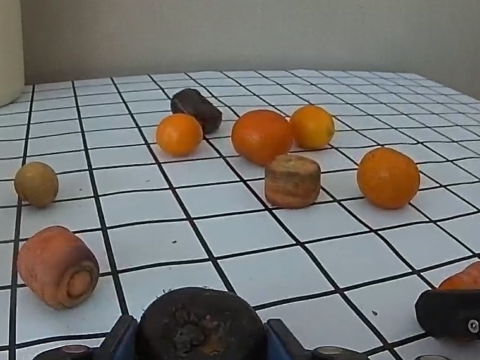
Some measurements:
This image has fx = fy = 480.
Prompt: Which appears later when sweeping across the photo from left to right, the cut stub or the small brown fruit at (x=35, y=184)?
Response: The cut stub.

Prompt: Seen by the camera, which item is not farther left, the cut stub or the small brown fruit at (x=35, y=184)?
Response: The cut stub.

